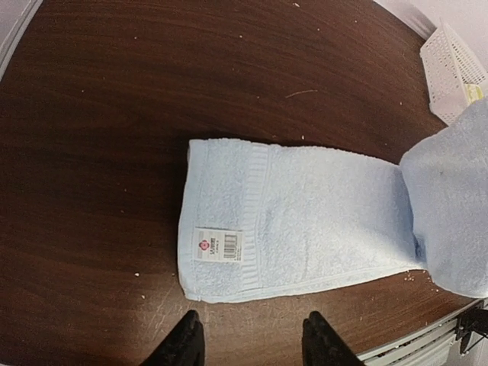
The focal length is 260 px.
forward gripper travel left to the small printed tag located at <216, 245>: 13 centimeters
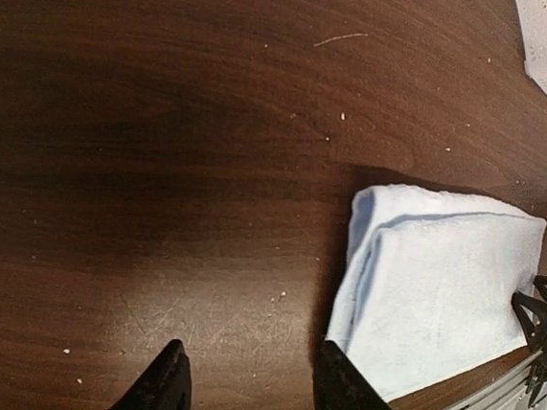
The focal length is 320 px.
forward gripper travel left to the towel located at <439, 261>: 13 centimeters
